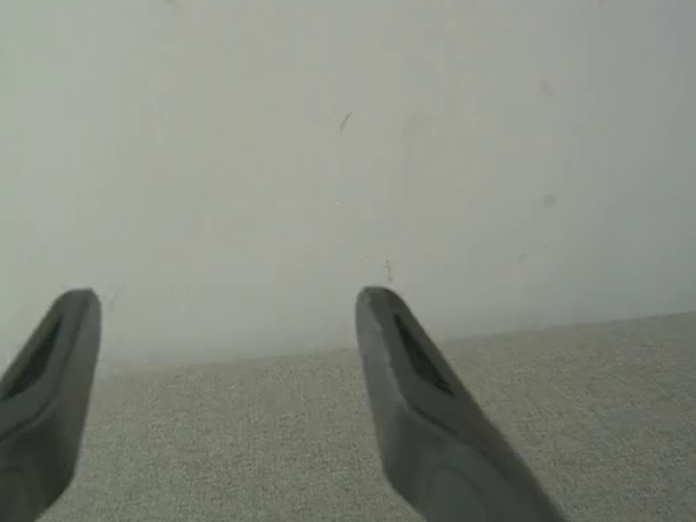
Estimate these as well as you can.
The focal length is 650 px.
Of the wall at (202, 17) and the surface at (601, 481), the one with the larger depth is the wall at (202, 17).
Seen from the camera, the surface at (314, 32) lies at a depth of 17.6 inches.
From the camera's viewpoint, the closer of the surface at (329, 449) and the surface at (290, 341) is the surface at (329, 449).
The surface at (436, 489) lies at roughly 3.0 inches from the camera.
From the lens, the surface at (350, 37) is about 17.8 inches away.
The camera depth at the surface at (96, 513) is 11.3 inches.
